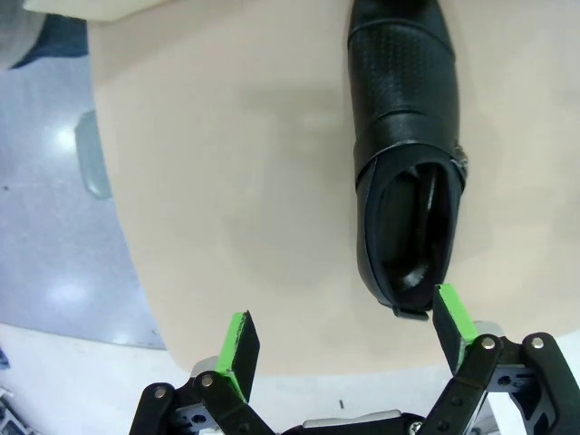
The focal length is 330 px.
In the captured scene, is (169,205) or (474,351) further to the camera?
(169,205)

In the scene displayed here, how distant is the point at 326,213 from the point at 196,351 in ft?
0.79

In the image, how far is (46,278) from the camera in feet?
5.12

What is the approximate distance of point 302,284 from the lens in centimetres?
32.7

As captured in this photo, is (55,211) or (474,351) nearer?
(474,351)

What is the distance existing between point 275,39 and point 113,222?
1.38 m

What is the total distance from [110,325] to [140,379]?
0.41 m

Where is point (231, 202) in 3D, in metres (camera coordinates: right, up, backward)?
(-0.055, 0.019, -0.300)

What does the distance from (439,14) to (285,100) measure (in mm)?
146

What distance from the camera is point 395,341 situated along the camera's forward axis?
1.144ft

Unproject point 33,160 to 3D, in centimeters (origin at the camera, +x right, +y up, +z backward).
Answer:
(-129.1, 31.2, -126.6)

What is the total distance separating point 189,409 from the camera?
8.7 centimetres

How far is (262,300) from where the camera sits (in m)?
0.34

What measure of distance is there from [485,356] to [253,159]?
0.792 ft

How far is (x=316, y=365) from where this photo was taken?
371mm

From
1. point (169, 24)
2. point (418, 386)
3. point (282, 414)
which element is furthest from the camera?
point (282, 414)

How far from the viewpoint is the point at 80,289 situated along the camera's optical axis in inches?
61.12

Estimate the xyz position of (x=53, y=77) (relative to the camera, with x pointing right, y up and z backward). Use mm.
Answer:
(-1064, 653, -1097)

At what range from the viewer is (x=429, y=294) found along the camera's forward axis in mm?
218

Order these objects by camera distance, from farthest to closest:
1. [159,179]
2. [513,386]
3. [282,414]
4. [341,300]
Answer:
[282,414] → [341,300] → [159,179] → [513,386]

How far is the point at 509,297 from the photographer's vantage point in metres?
0.32

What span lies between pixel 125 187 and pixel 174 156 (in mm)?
66

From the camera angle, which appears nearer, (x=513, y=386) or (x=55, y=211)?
(x=513, y=386)
